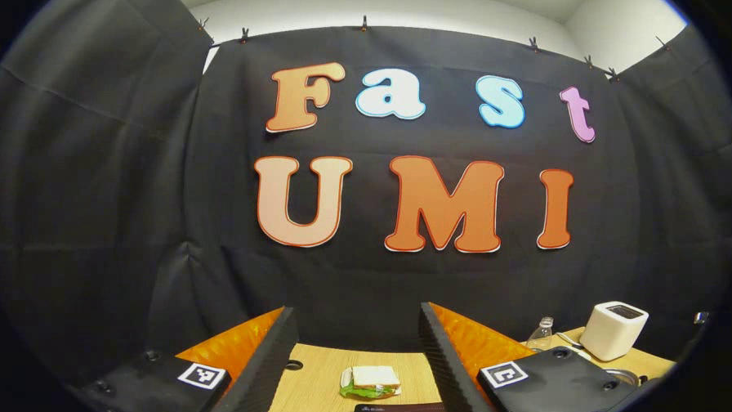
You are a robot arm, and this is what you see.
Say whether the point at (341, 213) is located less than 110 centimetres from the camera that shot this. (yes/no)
Yes.

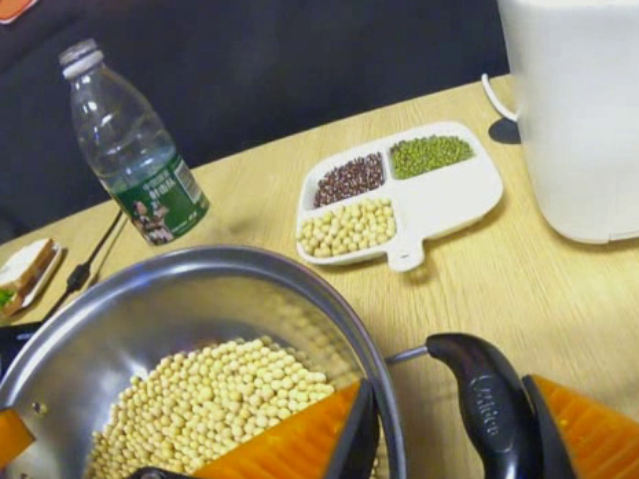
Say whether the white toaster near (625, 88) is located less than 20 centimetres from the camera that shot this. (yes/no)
Yes.

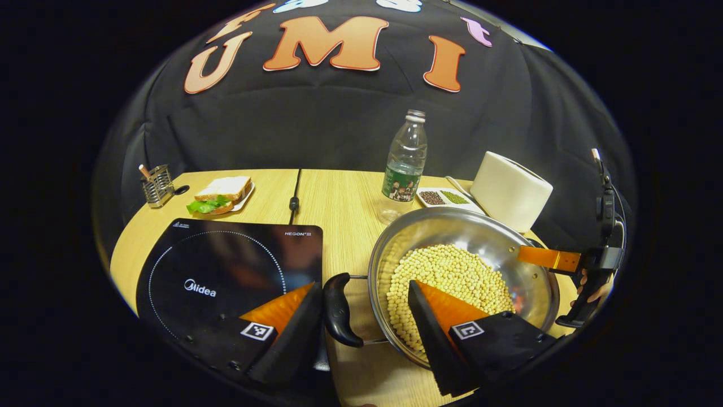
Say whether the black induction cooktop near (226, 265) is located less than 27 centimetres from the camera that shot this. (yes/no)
Yes.

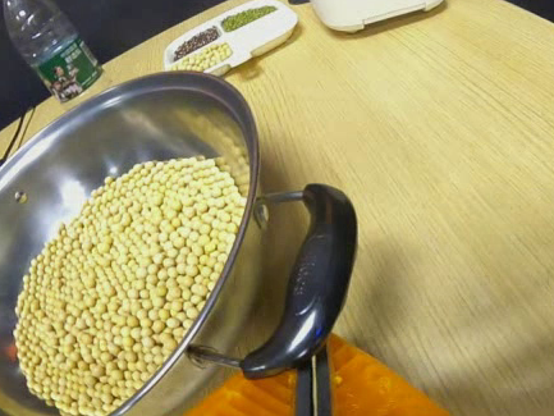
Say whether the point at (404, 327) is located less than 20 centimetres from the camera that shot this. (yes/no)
Yes.

